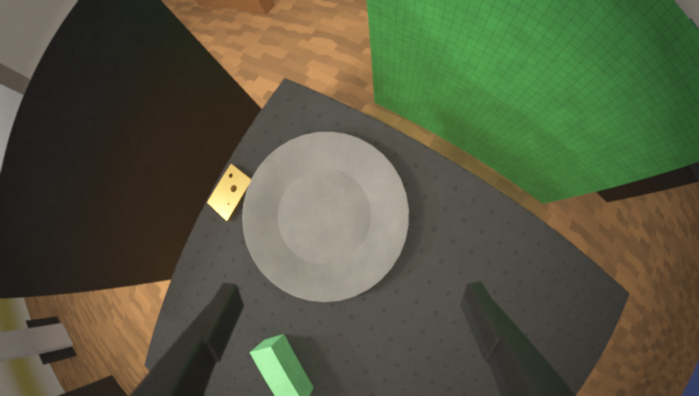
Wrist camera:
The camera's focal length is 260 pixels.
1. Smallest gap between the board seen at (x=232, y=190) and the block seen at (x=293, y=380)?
Roughly 21cm.
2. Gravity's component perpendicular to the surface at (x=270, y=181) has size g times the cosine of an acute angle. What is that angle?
Roughly 23 deg.
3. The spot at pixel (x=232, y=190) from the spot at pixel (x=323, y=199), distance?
Roughly 17cm.
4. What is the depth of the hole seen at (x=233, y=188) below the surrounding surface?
Roughly 1cm.
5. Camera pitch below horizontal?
Roughly 80 deg.
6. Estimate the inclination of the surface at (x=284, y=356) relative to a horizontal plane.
Roughly 90 deg.
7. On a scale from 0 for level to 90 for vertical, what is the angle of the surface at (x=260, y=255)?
Roughly 23 deg.
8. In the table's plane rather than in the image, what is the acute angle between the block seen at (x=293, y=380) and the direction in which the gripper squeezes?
Roughly 65 deg.
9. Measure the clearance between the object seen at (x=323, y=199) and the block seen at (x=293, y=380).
Roughly 8cm.
